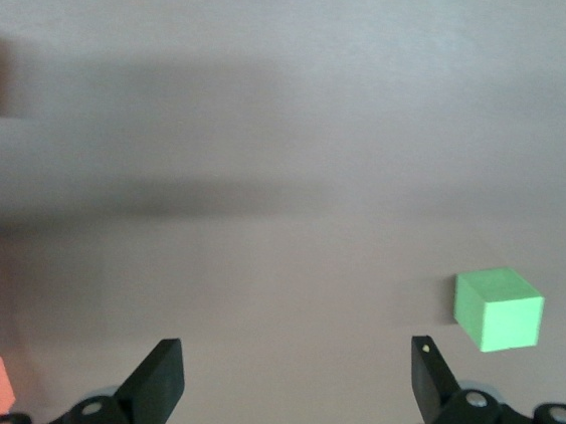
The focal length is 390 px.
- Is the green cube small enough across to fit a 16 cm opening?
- yes
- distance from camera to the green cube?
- 37.5 cm
